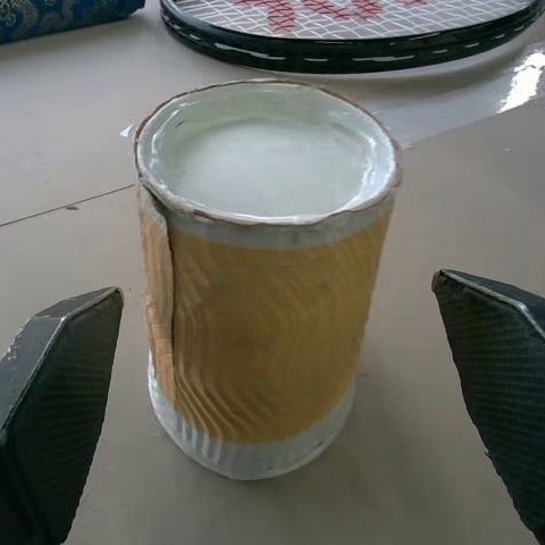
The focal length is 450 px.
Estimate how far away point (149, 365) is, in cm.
13.0
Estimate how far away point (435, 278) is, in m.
0.10
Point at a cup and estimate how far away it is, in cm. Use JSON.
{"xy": [261, 307], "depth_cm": 8.3}
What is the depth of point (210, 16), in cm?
32.5
